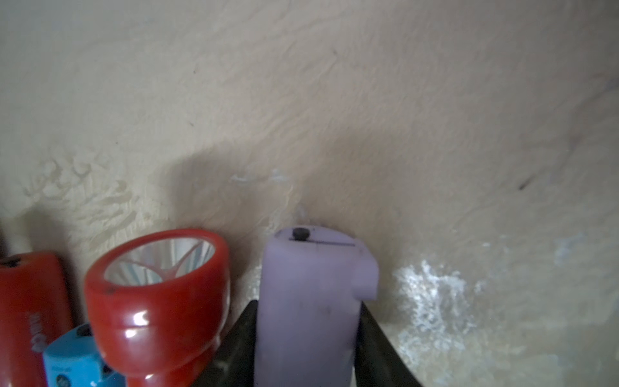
Decreasing the gripper's distance from the blue flashlight at <72, 358> requires a lateral move to the left.
Best lateral move for the gripper to line up with the red flashlight at <157, 294>: left.
the depth move for the blue flashlight at <72, 358> to reach the red flashlight at <157, 294>, relative to the camera, is closer
